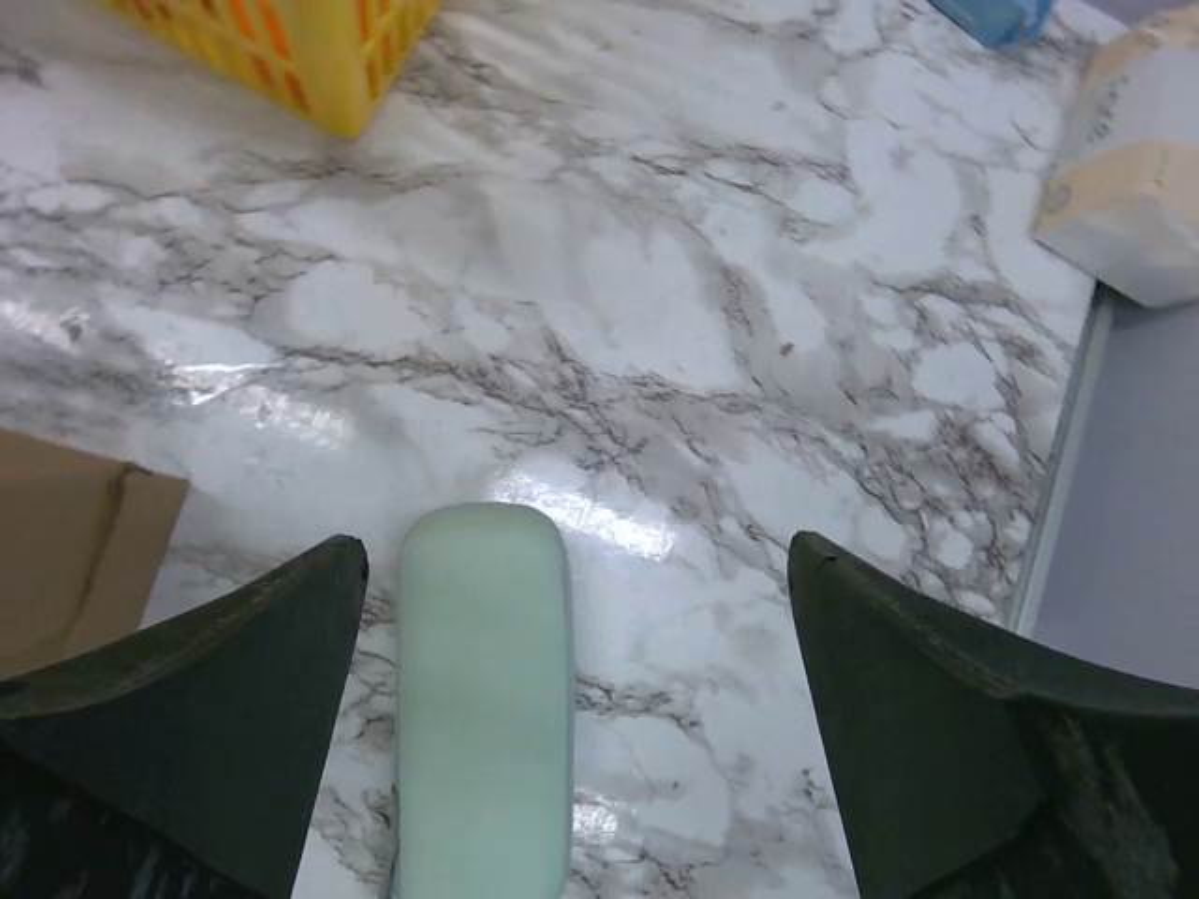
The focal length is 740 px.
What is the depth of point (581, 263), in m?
0.381
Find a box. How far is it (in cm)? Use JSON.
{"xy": [1121, 191], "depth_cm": 38.7}
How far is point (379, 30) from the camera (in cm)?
30.1
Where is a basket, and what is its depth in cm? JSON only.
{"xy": [326, 57], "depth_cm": 28.1}
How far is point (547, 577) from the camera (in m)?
0.320
